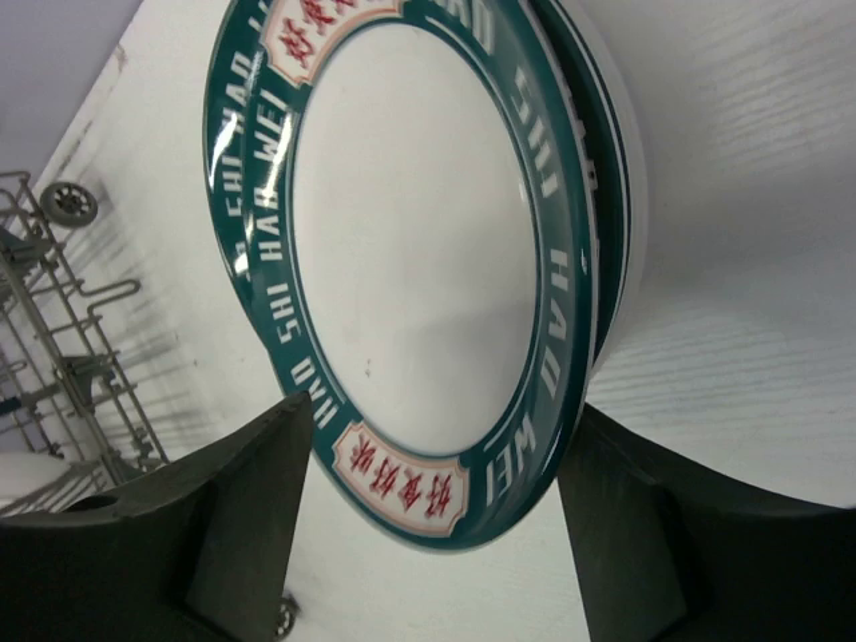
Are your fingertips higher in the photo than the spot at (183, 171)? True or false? False.
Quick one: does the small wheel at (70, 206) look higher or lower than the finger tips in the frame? The small wheel at (70, 206) is higher in the frame.
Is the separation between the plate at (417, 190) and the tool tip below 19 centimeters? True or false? True
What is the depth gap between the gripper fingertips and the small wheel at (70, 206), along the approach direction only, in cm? The small wheel at (70, 206): 24.3 centimeters.
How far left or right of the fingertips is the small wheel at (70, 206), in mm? 266 millimeters left or so.
